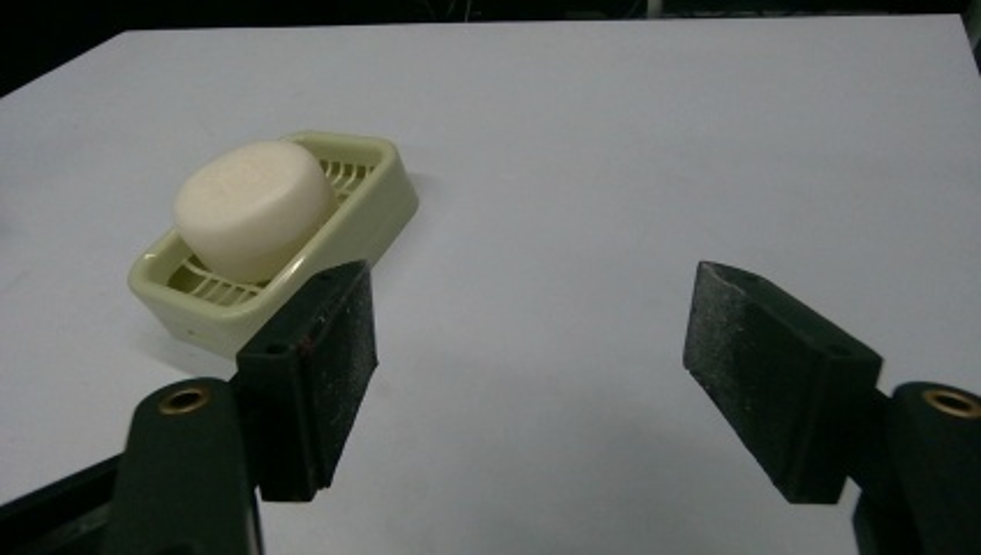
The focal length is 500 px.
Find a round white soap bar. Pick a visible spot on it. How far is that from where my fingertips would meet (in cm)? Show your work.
Where the fingertips would meet: pixel (529, 306), depth ≈ 11.2 cm
Round white soap bar: pixel (257, 202), depth ≈ 20.1 cm
Forward = object depth − fingertip depth = 20.1 − 11.2 = 8.9 cm
Right of the fingertips ≈ -10.2 cm
Down from the fingertips ≈ -3.6 cm
Total distance = √(forward² + right² + down²) = √(8.9² + (-10.2)² + (-3.6)²) = 14.0 cm
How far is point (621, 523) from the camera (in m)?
0.148
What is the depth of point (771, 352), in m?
0.077
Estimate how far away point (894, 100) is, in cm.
25.7
